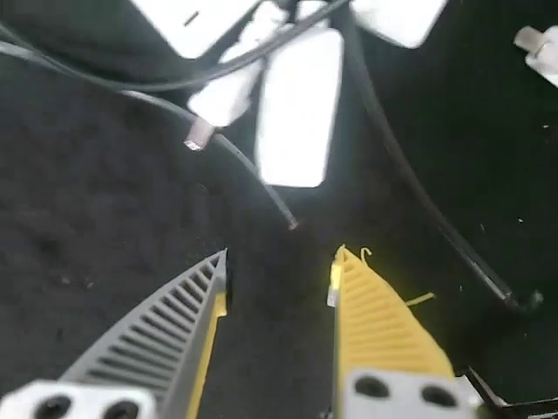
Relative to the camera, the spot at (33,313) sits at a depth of 0.182 m.
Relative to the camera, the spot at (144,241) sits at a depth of 0.165 m.
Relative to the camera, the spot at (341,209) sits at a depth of 0.163 m.
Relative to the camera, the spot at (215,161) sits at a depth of 0.150 m.
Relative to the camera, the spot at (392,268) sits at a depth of 0.178 m.
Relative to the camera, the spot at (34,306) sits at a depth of 0.180 m.
